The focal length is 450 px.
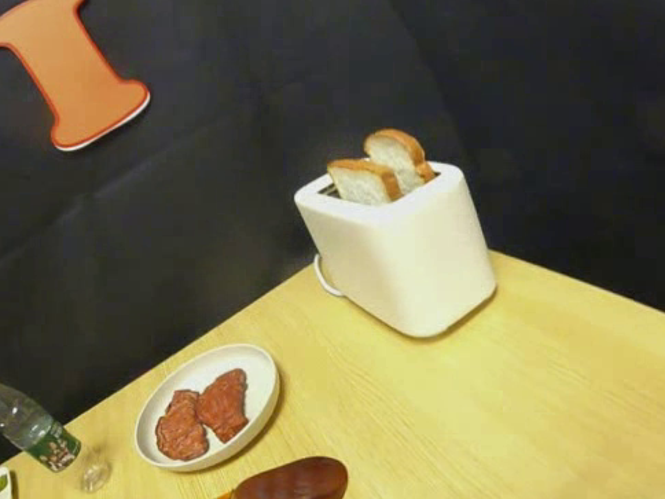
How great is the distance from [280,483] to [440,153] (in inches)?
30.77

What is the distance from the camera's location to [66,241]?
0.549 m

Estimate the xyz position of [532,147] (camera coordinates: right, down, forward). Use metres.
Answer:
(0.328, -0.193, 0.643)

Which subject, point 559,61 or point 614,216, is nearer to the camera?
point 559,61

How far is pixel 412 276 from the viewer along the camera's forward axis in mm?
374

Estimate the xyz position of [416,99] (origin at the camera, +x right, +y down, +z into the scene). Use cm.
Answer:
(16.0, -31.1, 74.7)

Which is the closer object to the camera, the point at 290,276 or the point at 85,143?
the point at 85,143

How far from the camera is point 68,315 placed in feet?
1.876

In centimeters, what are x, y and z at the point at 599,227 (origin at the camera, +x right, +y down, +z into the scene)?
(43.7, -5.5, 61.7)

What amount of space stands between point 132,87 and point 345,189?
374 mm

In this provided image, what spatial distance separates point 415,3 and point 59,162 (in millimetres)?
628

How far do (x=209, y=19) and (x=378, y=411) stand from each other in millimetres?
636

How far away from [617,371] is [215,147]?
23.32 inches

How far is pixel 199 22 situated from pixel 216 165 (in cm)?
26.1

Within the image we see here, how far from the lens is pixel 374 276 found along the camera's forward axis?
1.344 feet

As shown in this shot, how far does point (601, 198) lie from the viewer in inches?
23.27

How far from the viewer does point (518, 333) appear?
37.8 cm

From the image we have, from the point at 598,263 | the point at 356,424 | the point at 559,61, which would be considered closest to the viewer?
the point at 356,424

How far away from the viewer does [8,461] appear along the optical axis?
522 millimetres

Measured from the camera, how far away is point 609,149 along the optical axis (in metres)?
0.534

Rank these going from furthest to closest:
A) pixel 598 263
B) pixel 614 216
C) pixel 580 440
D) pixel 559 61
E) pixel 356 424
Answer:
pixel 598 263, pixel 614 216, pixel 559 61, pixel 356 424, pixel 580 440

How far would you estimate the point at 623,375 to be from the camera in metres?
0.280
